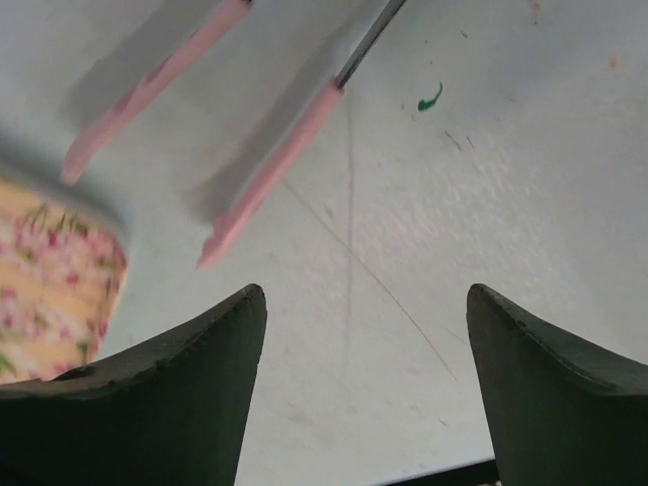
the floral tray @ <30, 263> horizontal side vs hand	left
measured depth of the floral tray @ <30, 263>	0.218m
